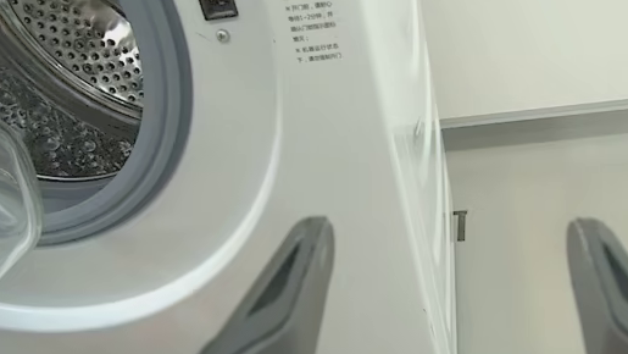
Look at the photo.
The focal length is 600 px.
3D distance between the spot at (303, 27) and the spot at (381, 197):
12.9 cm
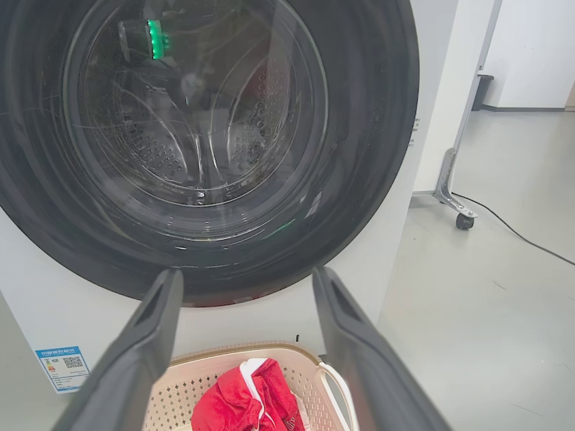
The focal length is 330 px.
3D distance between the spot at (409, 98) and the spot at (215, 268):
30.4 cm
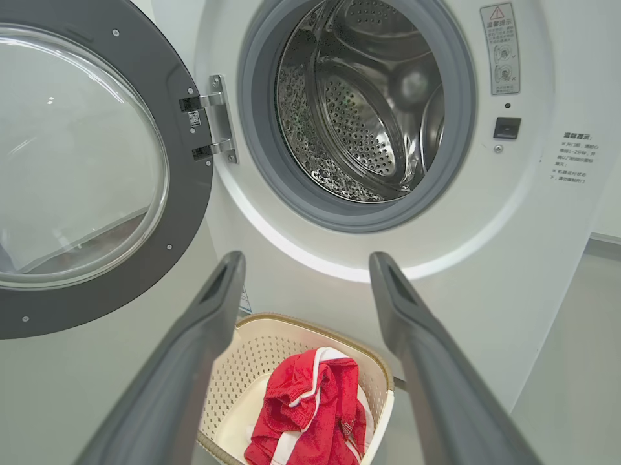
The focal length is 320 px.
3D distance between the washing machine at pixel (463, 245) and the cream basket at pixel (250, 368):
41.8 cm
